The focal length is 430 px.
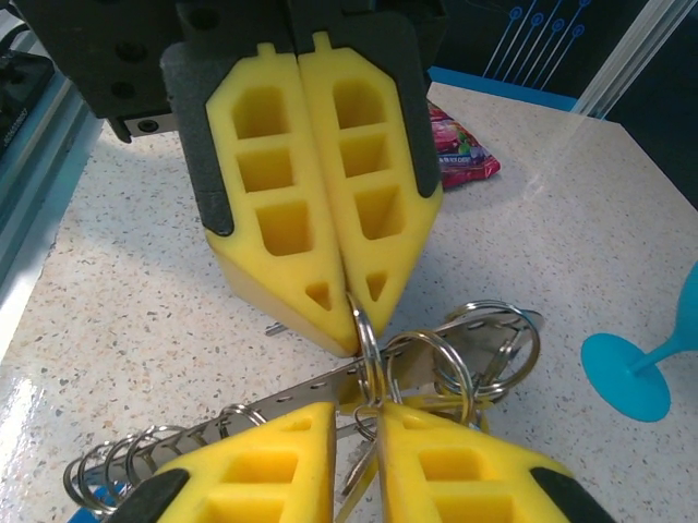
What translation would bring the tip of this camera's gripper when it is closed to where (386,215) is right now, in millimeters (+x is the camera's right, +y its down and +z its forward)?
(7, -46, 4)

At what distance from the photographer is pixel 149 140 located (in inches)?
14.26

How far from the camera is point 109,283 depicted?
0.878 ft

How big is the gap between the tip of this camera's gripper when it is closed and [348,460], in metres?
0.164

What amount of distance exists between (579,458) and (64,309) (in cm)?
33.6

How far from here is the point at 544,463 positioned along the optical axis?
64mm

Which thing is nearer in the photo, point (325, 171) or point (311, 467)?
point (311, 467)

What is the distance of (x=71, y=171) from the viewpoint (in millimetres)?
329

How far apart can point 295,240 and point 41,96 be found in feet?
1.302

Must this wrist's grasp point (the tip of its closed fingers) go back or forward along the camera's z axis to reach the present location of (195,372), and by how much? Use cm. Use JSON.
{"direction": "forward", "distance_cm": 15.4}

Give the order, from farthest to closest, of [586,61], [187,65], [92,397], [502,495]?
[586,61], [92,397], [187,65], [502,495]

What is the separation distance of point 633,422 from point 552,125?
1.456ft

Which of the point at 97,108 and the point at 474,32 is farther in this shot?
the point at 474,32

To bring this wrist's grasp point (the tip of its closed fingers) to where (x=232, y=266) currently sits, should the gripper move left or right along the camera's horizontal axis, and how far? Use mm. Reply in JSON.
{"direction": "left", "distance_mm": 25}

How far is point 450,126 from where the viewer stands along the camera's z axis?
452mm

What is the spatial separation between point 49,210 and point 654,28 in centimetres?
79.7

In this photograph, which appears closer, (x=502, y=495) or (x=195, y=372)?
(x=502, y=495)

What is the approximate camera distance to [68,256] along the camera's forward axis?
271 mm

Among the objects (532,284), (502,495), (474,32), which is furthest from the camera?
(474,32)

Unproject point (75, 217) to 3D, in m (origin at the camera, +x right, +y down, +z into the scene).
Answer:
(-0.189, -0.033, 0.292)

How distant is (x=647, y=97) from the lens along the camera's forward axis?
65.1cm

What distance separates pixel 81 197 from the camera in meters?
0.303

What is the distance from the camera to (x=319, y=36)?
88mm

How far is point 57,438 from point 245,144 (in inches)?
8.11

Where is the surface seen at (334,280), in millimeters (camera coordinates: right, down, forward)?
(-3, 3, 88)

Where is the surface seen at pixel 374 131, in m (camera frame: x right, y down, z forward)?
(0.005, -0.028, 0.089)

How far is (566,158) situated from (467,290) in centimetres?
32.0
